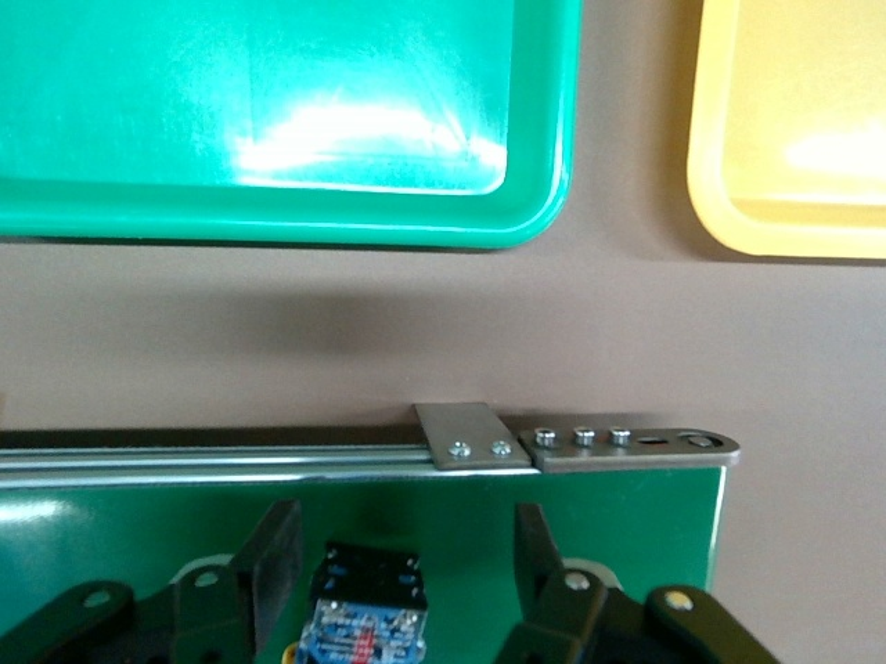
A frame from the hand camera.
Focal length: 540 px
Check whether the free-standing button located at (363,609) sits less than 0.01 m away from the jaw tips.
no
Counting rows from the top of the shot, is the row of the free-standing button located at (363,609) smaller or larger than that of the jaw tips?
larger
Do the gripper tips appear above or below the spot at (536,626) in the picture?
above
